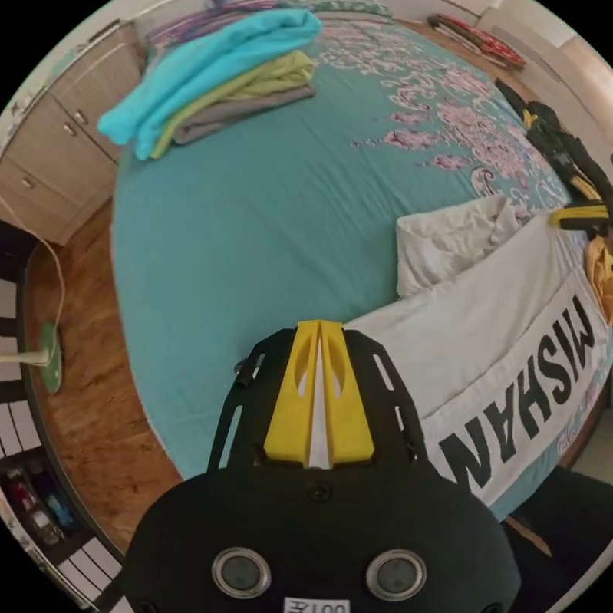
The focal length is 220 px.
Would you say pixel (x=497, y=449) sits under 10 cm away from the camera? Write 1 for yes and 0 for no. 0
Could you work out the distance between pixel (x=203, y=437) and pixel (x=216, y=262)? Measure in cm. 20.8 cm
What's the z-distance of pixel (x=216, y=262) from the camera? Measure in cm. 24.4 cm
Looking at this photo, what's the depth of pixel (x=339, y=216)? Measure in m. 0.247 m
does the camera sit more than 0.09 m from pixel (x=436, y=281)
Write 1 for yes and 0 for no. 1
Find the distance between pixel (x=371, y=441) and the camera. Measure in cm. 5.9 cm
